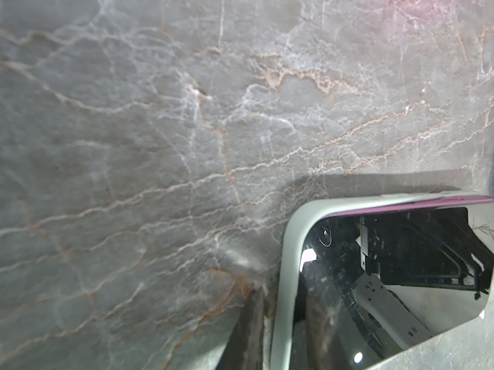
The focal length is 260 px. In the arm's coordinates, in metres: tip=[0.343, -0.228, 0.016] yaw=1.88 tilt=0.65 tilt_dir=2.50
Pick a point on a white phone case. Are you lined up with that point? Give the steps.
White phone case: pixel (293, 248)
Where the gripper would land if it went straight down: (279, 302)
Error right in the picture ≈ 0.006 m
Error up in the picture ≈ 0.018 m
Picture right, in the arm's axes = (cos(yaw), sin(yaw)) = (cos(1.88), sin(1.88)) = (-0.304, 0.953)
Picture up, in the arm's axes = (-sin(yaw), cos(yaw)) = (-0.953, -0.304)
Move = error right × picture right + error up × picture up = 0.006 × (-0.304, 0.953) + 0.018 × (-0.953, -0.304) = (-0.019, 0.000) m
New position = tip + move = (0.343, -0.228) + (-0.019, 0.000) = (0.324, -0.228) m
Length of the move = √((-0.019)² + 0.000²) = 0.019 m
Lined up (within 0.02 m)? 0.019 < 0.02, so yes
